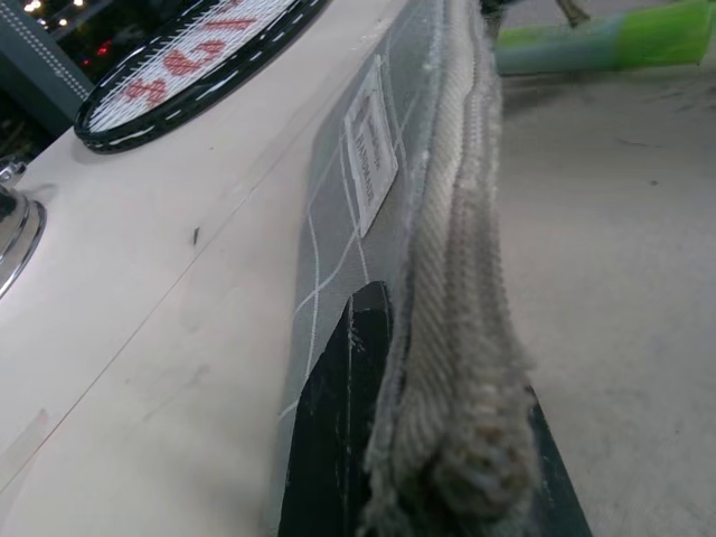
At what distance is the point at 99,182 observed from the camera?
0.365 metres

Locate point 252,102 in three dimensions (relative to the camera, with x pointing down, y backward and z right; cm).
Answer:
(-12.8, -33.5, -8.1)

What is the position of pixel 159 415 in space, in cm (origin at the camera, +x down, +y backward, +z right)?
(5.8, -17.5, -7.9)

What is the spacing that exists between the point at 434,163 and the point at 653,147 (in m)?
0.132

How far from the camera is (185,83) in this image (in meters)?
0.385

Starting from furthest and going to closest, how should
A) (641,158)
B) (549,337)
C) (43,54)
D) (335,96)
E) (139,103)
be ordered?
(43,54) → (139,103) → (335,96) → (641,158) → (549,337)

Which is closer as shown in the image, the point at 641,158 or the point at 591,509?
the point at 591,509

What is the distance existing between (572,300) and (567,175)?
0.057 m

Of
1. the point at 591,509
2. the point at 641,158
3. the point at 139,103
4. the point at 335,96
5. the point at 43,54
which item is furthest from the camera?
the point at 43,54

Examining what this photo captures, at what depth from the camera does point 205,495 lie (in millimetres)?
143

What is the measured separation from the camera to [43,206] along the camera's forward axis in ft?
1.198

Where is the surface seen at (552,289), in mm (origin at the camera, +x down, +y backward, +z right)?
(6, -139, 61)

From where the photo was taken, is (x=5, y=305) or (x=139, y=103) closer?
(x=5, y=305)

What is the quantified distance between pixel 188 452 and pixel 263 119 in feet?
0.747

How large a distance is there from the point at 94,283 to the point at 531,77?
269 mm

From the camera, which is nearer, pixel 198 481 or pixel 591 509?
pixel 591 509

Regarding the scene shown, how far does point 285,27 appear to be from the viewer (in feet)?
1.243

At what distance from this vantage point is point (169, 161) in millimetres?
330

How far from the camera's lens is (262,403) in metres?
0.157

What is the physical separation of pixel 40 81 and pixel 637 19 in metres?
0.706

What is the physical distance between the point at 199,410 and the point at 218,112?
0.856ft

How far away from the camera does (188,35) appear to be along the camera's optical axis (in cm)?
47.1

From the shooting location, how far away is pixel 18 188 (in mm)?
440
